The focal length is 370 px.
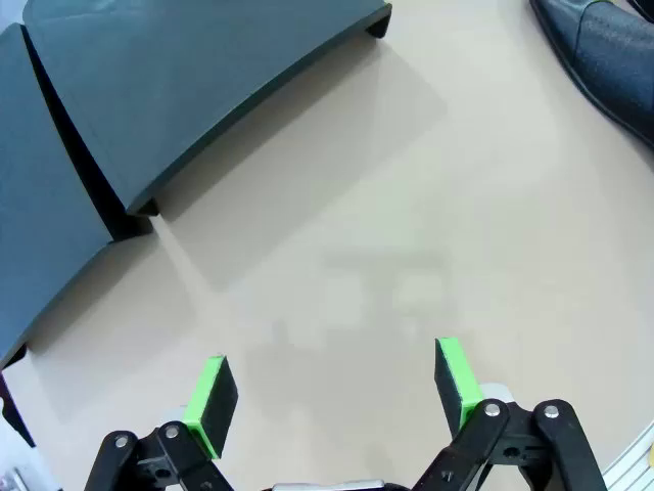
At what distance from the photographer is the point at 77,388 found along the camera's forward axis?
0.273 meters

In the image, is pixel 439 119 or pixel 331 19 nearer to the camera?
pixel 331 19

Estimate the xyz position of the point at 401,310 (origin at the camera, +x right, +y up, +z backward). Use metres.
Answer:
(0.046, -0.039, -0.239)

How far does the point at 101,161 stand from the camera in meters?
0.207

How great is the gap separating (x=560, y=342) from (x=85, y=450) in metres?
0.420

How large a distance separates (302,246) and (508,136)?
0.549 feet

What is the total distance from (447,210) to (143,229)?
0.731ft

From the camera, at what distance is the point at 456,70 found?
0.249 meters

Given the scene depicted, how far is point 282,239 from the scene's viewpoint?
0.839ft

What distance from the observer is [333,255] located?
9.80 inches

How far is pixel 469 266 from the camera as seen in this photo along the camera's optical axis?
23.4 cm

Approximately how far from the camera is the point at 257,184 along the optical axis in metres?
0.263

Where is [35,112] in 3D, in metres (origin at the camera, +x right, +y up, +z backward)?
(-0.220, 0.104, -0.200)

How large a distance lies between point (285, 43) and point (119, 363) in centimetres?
27.5

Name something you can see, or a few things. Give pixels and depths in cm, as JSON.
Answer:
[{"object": "stand", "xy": [185, 93], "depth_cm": 20.5}]

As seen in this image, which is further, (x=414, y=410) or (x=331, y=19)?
(x=414, y=410)

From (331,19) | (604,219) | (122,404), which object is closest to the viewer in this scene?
(331,19)

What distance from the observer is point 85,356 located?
0.898 ft
